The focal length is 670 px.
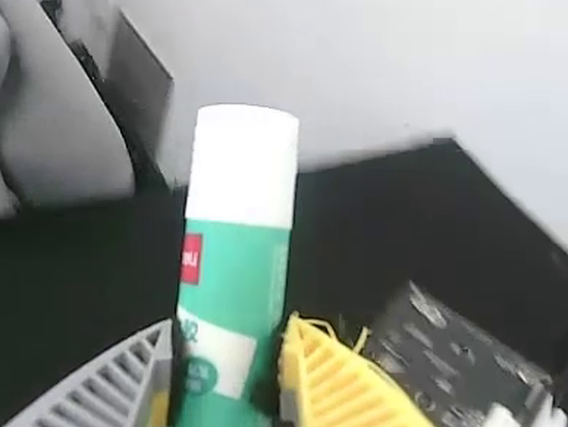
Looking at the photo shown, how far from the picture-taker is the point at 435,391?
516mm

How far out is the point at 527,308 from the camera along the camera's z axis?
61.8 cm

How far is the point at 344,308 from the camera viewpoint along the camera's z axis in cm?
54.8

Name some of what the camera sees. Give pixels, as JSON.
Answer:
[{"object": "green-and-white cylindrical glue stick", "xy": [234, 263]}]

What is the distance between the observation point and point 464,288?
610 millimetres

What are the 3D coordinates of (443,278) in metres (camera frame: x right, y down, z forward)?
(0.140, 0.056, 0.610)

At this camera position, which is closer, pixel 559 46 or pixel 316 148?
pixel 559 46

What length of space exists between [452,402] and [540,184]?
29.5cm

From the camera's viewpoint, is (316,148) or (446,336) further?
(316,148)

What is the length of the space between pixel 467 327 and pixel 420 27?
14.38 inches

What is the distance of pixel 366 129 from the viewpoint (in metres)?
0.868

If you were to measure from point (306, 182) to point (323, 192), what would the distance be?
19 millimetres

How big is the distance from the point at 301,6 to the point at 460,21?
248 mm

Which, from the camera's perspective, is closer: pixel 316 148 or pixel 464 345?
pixel 464 345

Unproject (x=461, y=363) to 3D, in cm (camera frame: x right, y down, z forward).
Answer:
(13.7, 11.5, 54.3)

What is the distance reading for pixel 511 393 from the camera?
537 millimetres

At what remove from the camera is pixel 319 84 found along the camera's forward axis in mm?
909

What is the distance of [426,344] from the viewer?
545 mm
